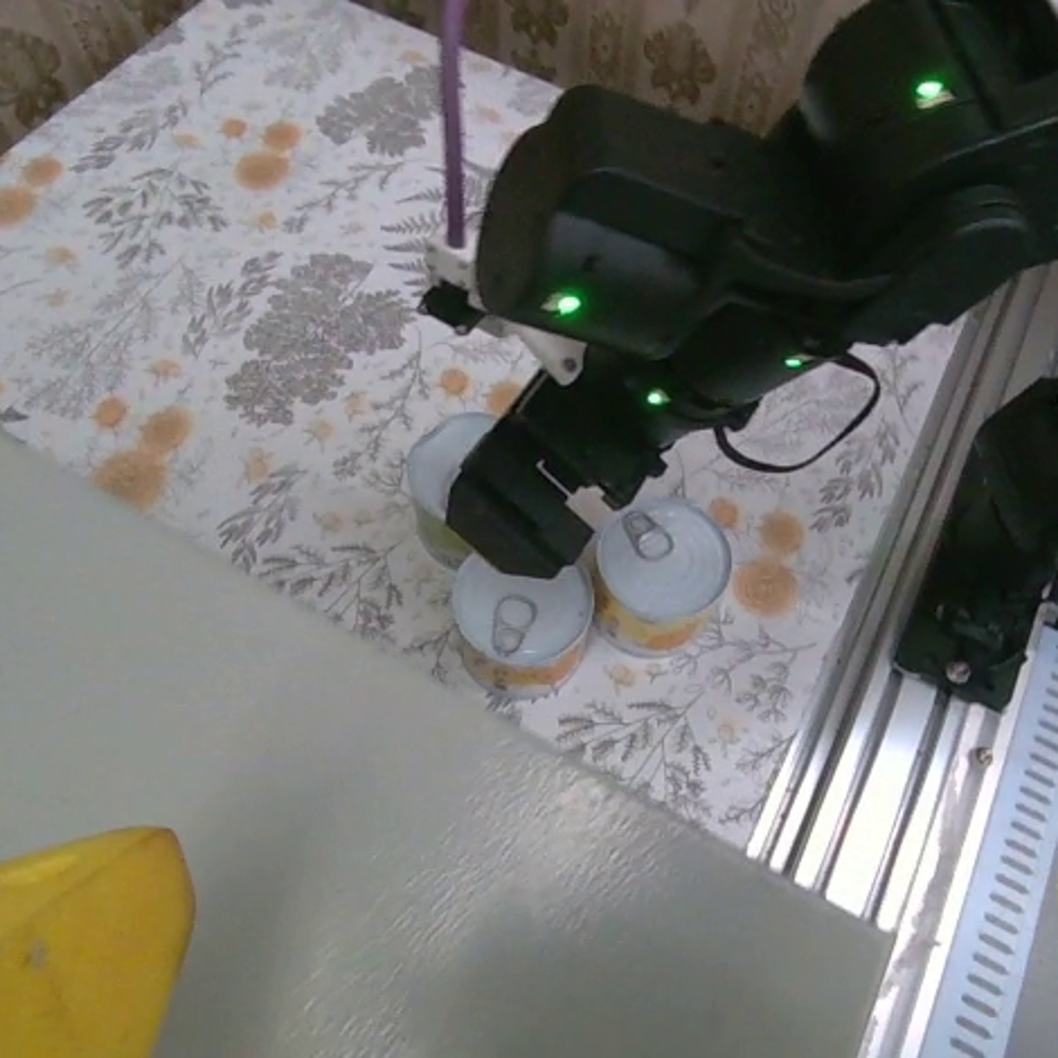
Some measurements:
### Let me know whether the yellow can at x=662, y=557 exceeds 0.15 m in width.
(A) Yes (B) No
B

